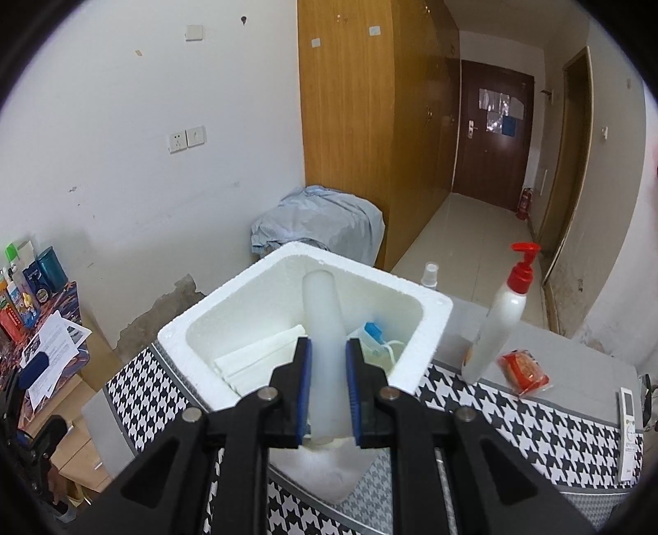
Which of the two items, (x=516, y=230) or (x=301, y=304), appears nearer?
(x=301, y=304)

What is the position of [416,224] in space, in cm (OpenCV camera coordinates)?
(73.3, -46.4, 200.0)

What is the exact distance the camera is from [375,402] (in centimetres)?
7.6

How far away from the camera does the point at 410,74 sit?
1.01 m

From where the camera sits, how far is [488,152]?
102.18 inches

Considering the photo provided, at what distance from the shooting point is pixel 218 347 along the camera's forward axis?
203 millimetres

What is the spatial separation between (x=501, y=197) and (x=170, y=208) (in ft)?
12.31

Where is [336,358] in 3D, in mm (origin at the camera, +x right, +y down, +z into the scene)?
(3, 38, 119)

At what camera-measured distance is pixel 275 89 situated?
105.0 centimetres

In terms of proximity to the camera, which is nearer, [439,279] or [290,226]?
[290,226]

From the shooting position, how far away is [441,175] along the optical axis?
2356 millimetres

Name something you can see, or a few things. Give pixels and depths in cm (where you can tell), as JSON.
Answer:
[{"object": "red packet", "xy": [524, 371], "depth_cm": 26.0}, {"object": "small spray bottle", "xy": [430, 275], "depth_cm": 28.9}, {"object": "white foam box", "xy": [255, 296], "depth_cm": 22.9}, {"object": "white foam tube", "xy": [323, 312], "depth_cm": 14.6}, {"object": "white remote", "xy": [629, 431]}]

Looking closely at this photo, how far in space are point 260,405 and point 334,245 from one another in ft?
3.61

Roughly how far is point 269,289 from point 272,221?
1.10 meters

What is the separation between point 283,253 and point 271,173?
1.22 m

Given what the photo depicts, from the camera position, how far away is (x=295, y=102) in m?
1.20

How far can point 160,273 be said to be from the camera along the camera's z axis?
95.1 cm

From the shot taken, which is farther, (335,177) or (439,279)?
(439,279)
